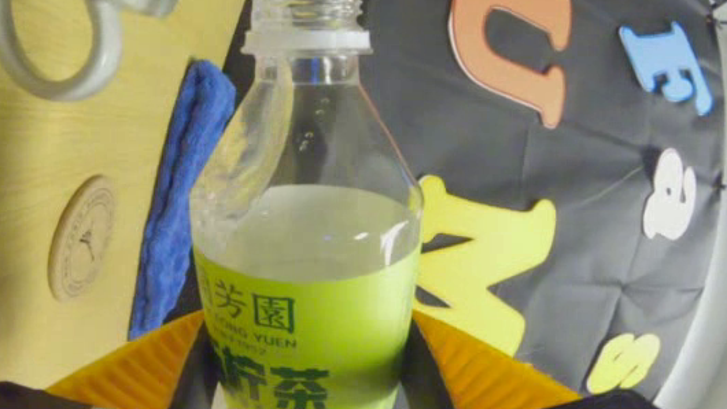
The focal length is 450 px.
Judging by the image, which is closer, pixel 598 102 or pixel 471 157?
pixel 471 157

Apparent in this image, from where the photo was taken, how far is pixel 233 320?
0.105 m

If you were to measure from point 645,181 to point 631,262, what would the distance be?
21.6cm

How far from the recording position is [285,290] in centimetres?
9.7

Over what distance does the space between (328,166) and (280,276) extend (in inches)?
1.20

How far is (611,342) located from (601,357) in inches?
1.81

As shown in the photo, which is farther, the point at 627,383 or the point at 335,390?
the point at 627,383

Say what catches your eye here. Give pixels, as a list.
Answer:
- coaster (81, 239)
- water bottle (309, 235)

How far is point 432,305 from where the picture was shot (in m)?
0.716

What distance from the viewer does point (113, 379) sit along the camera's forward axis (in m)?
0.091

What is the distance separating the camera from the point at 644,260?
91.2cm

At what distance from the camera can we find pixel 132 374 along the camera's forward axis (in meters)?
0.096

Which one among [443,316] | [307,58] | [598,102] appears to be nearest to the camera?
[307,58]

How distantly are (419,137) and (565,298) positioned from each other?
49.3cm

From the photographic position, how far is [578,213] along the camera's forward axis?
0.817 m

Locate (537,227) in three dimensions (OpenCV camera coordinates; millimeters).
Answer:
(322, 59, 779)

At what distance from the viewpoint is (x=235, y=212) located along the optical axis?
9.8 cm

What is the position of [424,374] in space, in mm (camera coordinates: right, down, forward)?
(18, 55, 115)
